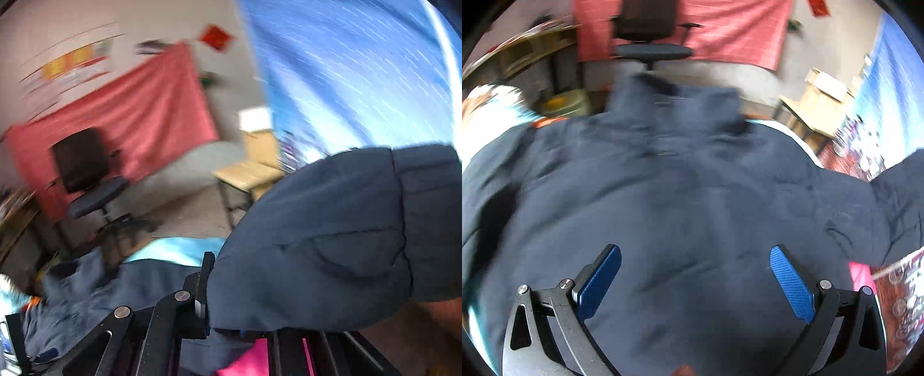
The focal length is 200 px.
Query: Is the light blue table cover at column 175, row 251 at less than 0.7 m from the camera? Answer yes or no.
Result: Yes.
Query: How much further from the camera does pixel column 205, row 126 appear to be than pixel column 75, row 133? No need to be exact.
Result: 0.61 m.
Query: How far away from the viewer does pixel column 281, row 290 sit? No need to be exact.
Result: 0.06 m.
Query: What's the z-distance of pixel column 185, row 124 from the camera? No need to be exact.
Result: 1.68 m.
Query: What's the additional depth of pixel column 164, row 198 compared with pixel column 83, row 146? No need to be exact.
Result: 0.61 m.
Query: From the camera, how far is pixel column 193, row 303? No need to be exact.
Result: 0.07 m.
